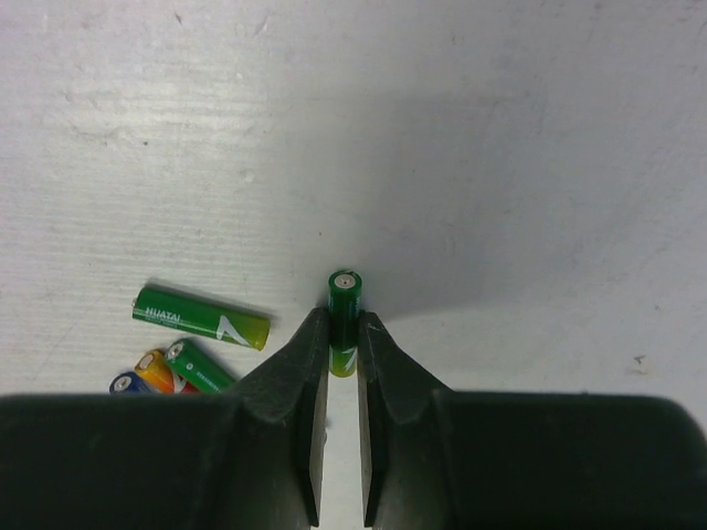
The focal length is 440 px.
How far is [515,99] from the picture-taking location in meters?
0.105

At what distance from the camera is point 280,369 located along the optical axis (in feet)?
0.295

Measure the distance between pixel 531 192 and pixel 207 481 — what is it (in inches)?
4.56

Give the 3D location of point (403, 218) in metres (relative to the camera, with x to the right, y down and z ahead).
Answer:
(0.015, -0.013, 0.126)

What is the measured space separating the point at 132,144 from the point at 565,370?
6.85 inches

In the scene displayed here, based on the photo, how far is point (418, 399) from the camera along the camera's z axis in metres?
0.074

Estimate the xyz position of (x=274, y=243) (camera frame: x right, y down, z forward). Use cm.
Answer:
(-2.3, -0.6, 13.1)

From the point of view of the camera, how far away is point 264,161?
11.3 cm

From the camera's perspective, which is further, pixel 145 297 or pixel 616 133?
pixel 145 297

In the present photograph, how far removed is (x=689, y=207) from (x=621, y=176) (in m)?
0.027

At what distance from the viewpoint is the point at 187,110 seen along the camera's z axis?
10.4 centimetres

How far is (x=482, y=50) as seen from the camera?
0.320ft

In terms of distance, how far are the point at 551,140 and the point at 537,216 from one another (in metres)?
0.024

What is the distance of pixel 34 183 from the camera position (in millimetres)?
115

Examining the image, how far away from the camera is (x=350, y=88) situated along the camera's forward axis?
10.2cm

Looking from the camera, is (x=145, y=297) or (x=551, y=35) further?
(x=145, y=297)

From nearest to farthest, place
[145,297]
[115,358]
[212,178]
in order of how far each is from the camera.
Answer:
[212,178] → [145,297] → [115,358]

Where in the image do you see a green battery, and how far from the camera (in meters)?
(345,309), 0.136 meters
